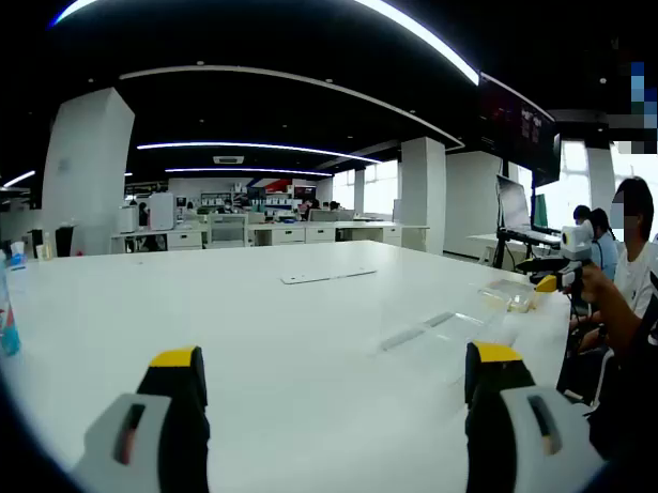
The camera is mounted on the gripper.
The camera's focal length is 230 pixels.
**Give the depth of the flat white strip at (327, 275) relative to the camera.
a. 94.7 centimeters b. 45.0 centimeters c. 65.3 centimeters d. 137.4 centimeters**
c

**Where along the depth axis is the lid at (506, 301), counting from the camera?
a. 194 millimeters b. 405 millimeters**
b

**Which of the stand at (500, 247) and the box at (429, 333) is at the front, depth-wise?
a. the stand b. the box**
b

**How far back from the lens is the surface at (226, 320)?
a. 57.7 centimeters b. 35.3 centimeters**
b

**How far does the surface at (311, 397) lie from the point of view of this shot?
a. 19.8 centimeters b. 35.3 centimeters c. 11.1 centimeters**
a

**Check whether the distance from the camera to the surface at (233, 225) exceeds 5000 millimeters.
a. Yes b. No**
b

